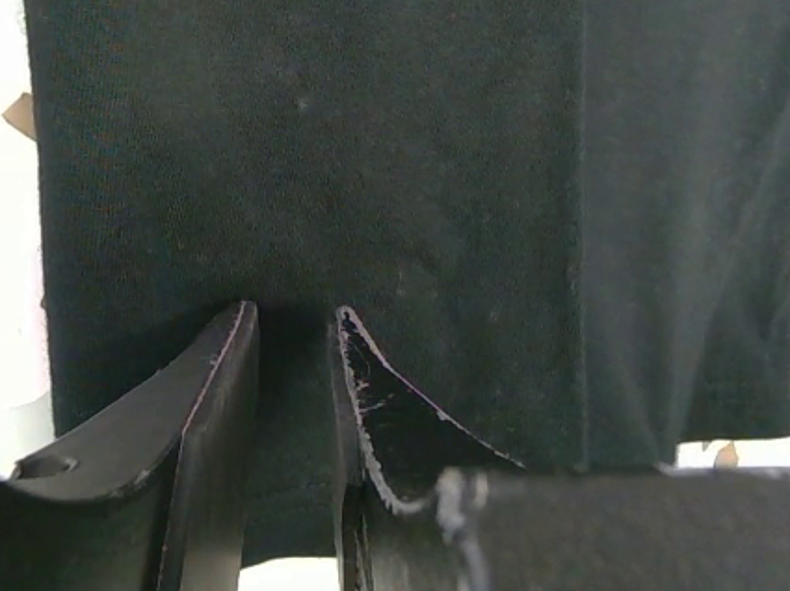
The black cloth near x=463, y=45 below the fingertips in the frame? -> no
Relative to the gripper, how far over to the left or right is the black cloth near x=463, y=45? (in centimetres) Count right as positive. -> 3.7
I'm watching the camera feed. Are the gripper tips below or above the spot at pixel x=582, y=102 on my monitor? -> below
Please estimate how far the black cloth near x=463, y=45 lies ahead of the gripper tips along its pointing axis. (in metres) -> 0.048
